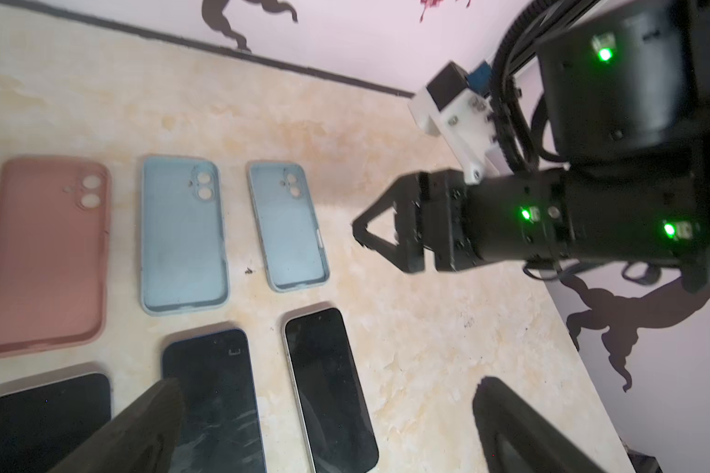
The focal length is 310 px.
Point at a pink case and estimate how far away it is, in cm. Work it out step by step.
Location: (45, 254)
Endpoints: (36, 351), (45, 156)
Size in pixels = √((45 − 36)² + (351 − 156)²) = 195 px
Physical size ≈ 15.4 cm
Distance from the camera = focal length × physical size ÷ size in pixels = 310 × 15.4 ÷ 195 = 24.5 cm
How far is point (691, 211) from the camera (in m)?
0.136
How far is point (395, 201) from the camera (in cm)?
22.5
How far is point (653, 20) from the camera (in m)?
0.124
